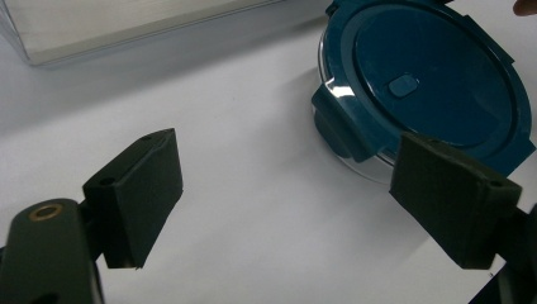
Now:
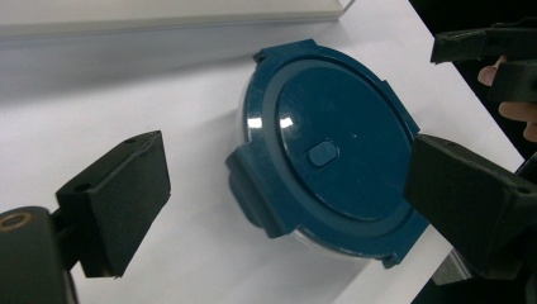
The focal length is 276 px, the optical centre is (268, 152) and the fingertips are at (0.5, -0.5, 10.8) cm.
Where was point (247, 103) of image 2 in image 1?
[326, 47]
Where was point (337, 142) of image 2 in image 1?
[417, 75]
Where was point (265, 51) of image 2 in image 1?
[336, 2]
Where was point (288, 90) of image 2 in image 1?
[362, 34]
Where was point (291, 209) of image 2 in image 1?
[377, 133]
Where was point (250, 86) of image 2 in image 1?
[326, 33]
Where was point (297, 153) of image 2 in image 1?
[378, 87]
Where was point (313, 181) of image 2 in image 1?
[396, 111]
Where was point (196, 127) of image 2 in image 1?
[279, 87]
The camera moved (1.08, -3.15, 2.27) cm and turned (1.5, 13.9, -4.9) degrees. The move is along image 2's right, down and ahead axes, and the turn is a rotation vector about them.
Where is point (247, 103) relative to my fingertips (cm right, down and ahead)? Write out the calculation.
In image 1: (326, 47)
Lens distortion: small
Corrected for the turn = (326, 47) rotated by (-1.5, -13.9, 4.9) degrees = (266, 60)
Shift in y = 60 − 103 = -43 px
Pixels from centre = 60 − 152 = -92 px
Depth = (focal length × move down − pixels from centre × move ahead) ÷ shift = (276 × (-3.15) − (-92) × 2.27) ÷ (-43) = (-869.4 − (-208.84)) ÷ (-43) = -660.56 ÷ (-43) = 15.4 cm
Right of the camera = (x − centre x) × depth ÷ focal length = (247 − 268) × 15.4 ÷ 276 = -1.2 cm
Down from the camera = (y − centre y) × depth ÷ focal length = (103 − 152) × 15.4 ÷ 276 = -2.7 cm
From the fingertips = (right, down, depth) − fingertips = (-1.2, -2.7, 15.4) − (0.5, -0.5, 10.8) = (-1.7, -2.2, 4.6) cm
If I closed now, would that point be between the fingertips? no
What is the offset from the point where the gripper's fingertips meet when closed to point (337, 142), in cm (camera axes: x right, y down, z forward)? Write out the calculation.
In image 1: (417, 75)
Lens distortion: small
Corrected for the turn = (417, 75) rotated by (-1.5, -13.9, 4.9) degrees = (344, 99)
Shift in y = 99 − 142 = -43 px
Pixels from centre = 99 − 152 = -53 px
Depth = (focal length × move down − pixels from centre × move ahead) ÷ shift = (276 × (-3.15) − (-53) × 2.27) ÷ (-43) = (-869.4 − (-120.31)) ÷ (-43) = -749.09 ÷ (-43) = 17.4 cm
Right of the camera = (x − centre x) × depth ÷ focal length = (337 − 268) × 17.4 ÷ 276 = 4.3 cm
Down from the camera = (y − centre y) × depth ÷ focal length = (142 − 152) × 17.4 ÷ 276 = -0.6 cm
From the fingertips = (right, down, depth) − fingertips = (4.3, -0.6, 17.4) − (0.5, -0.5, 10.8) = (3.8, -0.1, 6.6) cm
If I closed now, would that point be between the fingertips? no
